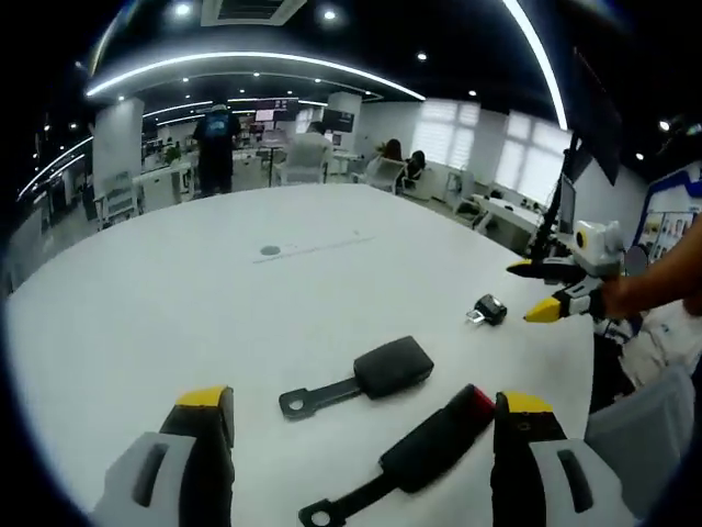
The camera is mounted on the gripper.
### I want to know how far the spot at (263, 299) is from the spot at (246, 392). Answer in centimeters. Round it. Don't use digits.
fifteen centimetres

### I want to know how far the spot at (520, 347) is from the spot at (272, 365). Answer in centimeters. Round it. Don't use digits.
thirty-six centimetres

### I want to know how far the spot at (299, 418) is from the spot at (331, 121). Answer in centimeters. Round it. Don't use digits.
five hundred twenty-two centimetres

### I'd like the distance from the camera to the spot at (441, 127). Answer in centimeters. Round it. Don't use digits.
four hundred seventeen centimetres

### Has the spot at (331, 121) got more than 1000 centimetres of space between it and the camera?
no

